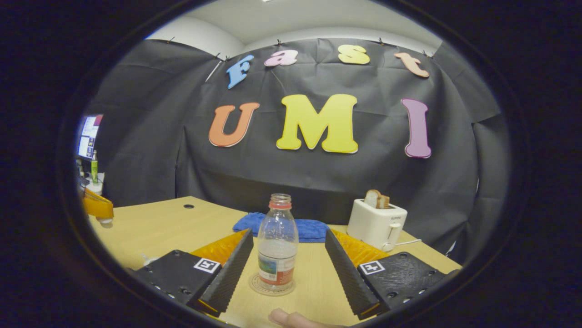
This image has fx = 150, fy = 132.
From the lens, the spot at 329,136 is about 60 centimetres away.
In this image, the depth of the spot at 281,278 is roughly 17 centimetres.
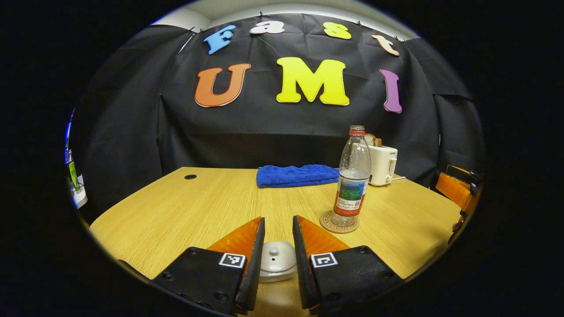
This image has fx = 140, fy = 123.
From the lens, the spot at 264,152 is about 64 centimetres away.
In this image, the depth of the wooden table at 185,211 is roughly 26 centimetres.
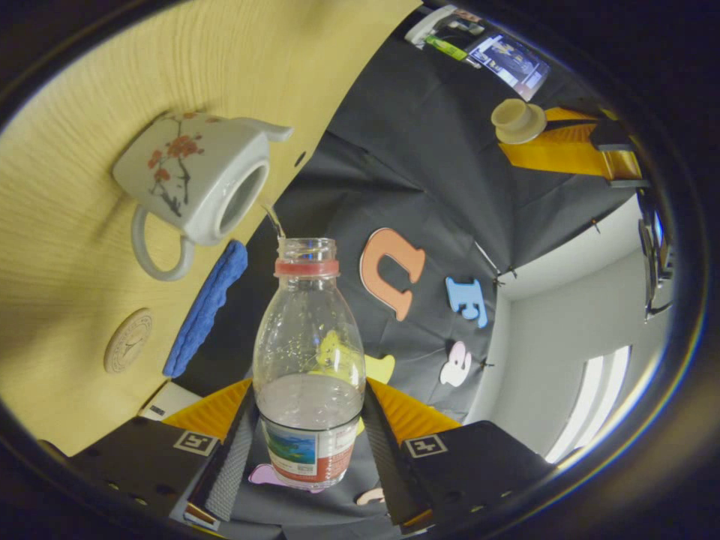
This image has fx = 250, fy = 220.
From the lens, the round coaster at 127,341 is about 17 centimetres away.
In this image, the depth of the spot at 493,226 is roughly 121 centimetres.
